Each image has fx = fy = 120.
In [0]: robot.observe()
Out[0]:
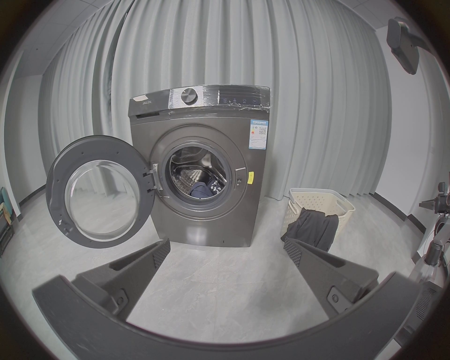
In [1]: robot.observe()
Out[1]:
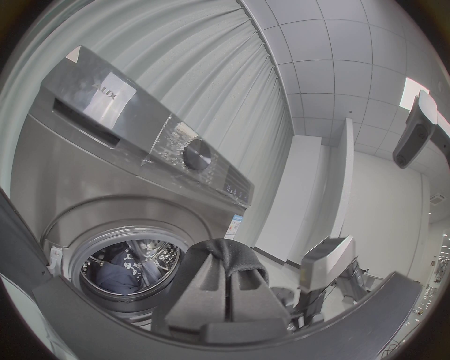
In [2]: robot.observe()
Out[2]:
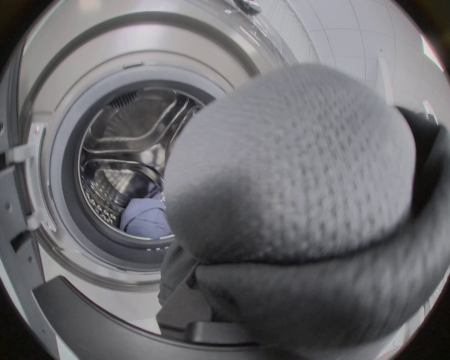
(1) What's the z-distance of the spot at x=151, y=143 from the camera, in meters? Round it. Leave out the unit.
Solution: 0.34
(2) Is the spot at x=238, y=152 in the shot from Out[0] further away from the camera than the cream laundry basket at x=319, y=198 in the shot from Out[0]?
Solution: Nope.
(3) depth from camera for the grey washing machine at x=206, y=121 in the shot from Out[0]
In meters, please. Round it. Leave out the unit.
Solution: 0.42
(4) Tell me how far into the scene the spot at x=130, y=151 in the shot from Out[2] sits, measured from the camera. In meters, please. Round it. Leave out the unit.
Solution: 0.32
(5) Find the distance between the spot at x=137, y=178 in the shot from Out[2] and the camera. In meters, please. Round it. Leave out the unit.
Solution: 0.39
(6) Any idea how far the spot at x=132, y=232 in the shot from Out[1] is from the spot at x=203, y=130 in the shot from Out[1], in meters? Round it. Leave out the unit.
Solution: 0.85
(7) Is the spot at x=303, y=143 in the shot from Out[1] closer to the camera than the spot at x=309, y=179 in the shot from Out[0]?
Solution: Nope.
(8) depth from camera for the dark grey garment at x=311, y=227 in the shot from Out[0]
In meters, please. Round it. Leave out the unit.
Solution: 0.46
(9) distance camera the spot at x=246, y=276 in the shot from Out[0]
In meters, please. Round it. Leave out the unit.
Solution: 0.53
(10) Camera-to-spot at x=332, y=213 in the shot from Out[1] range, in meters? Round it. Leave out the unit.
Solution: 1.89
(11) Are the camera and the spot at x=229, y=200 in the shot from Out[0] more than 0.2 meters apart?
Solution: Yep.
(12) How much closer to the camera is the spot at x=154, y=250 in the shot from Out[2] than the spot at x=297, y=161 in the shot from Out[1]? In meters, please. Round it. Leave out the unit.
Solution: 2.25
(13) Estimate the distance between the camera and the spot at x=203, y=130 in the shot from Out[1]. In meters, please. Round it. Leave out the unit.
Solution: 0.89
